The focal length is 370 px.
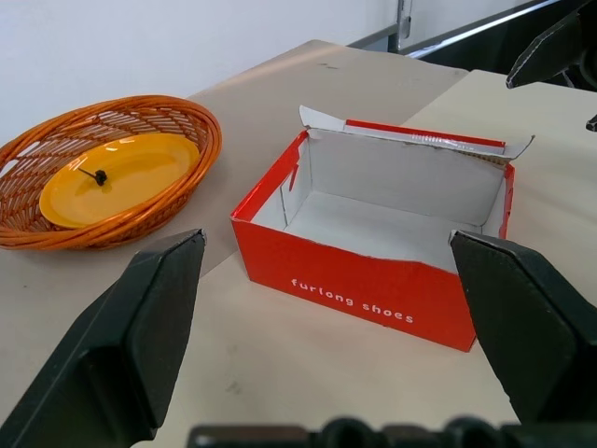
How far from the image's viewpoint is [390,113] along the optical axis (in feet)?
1.804

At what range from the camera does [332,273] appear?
277 millimetres

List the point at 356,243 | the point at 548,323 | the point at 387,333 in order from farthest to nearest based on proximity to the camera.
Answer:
the point at 356,243
the point at 387,333
the point at 548,323

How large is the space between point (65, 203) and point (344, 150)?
31.7 centimetres

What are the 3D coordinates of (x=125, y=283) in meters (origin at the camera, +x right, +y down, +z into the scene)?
(-0.032, 0.011, 0.069)

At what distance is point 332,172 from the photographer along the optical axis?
0.386 m

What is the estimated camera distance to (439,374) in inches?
10.27

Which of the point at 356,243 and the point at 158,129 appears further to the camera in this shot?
the point at 158,129

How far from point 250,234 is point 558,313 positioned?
0.778 feet

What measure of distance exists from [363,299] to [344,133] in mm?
158

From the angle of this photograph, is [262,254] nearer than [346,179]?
Yes

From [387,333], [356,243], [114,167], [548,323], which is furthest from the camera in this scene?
[114,167]

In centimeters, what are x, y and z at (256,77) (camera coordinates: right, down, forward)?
(-7.5, -27.8, 69.9)

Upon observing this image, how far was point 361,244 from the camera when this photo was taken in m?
0.356

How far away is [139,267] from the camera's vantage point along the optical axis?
7.4 cm

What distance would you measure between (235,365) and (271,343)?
0.106 feet

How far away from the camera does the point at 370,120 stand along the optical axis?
1.762ft

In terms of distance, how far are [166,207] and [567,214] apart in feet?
1.305

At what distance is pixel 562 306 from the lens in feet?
0.211

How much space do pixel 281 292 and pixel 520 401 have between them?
10.23 inches

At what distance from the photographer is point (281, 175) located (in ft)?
1.118

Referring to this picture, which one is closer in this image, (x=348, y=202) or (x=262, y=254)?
(x=262, y=254)

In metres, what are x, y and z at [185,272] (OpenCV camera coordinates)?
(-0.026, 0.011, 0.087)
